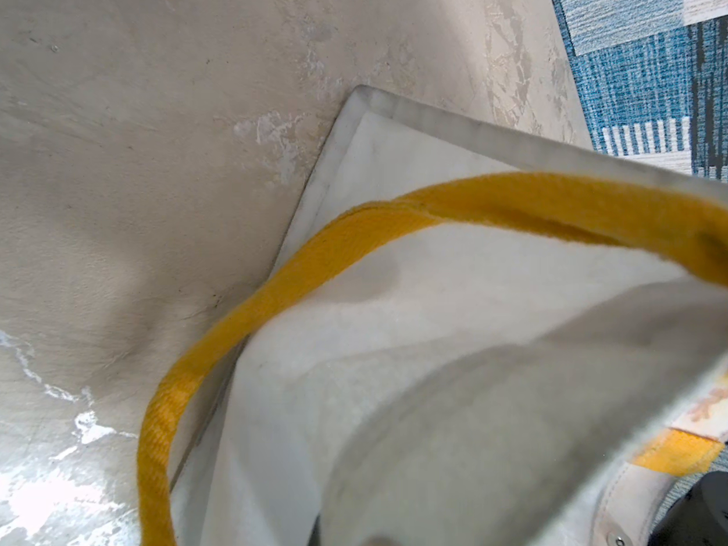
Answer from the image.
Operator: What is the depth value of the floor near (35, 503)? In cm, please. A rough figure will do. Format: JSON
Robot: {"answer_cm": 16}
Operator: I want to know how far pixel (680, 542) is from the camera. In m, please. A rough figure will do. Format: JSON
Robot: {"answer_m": 0.26}
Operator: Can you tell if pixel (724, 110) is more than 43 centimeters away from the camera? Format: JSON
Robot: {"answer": true}
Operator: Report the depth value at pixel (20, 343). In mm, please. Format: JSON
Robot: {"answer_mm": 147}
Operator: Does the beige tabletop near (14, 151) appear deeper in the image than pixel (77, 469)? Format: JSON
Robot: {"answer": false}
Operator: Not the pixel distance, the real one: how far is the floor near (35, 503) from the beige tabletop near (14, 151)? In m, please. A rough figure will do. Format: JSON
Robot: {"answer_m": 0.13}
